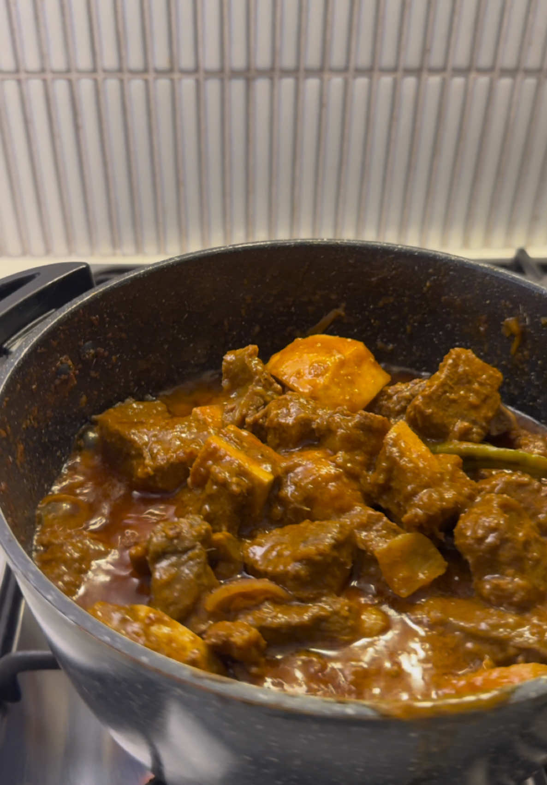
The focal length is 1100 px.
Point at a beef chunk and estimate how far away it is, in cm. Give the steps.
Location: (321, 428)
Endpoints: (255, 416), (381, 441)
Span in the image = sqrt((381 - 255)^2 + (441 - 416)^2) = 128 px
True span ≈ 5.2 cm
Depth = focal length * true span / span in the image = 1100 * 5.2 / 128 = 44.7 cm
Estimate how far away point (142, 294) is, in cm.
47.8
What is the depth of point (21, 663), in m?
0.407
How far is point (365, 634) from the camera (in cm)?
38.3
